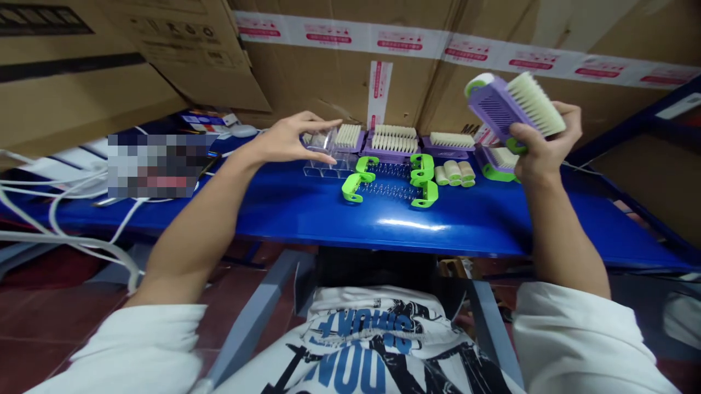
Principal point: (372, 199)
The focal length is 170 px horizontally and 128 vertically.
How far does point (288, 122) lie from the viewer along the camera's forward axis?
244 mm

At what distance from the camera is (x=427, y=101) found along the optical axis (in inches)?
15.97

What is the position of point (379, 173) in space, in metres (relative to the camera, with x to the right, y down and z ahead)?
(0.015, -0.078, 0.393)

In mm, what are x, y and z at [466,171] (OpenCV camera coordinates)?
(200, -78, 366)

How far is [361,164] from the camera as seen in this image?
38.1cm

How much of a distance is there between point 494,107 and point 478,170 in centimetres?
27.0

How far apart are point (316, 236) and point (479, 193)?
36.8 cm

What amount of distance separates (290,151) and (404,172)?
9.35 inches

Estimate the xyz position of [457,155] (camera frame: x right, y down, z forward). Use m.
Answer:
(0.232, -0.160, 0.469)

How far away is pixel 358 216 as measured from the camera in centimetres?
32.1

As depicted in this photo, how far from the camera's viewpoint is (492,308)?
0.391 metres

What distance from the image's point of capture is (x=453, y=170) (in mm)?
372

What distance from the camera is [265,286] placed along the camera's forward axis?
1.261 ft

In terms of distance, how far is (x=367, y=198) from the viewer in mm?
345

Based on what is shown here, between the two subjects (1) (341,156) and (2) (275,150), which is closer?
(2) (275,150)

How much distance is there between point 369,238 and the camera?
29.6 cm

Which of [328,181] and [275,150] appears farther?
[328,181]

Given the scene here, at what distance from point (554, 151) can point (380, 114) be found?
1.237 ft

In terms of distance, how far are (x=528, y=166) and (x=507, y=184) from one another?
0.183 meters

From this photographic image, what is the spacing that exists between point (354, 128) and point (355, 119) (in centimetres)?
4.8
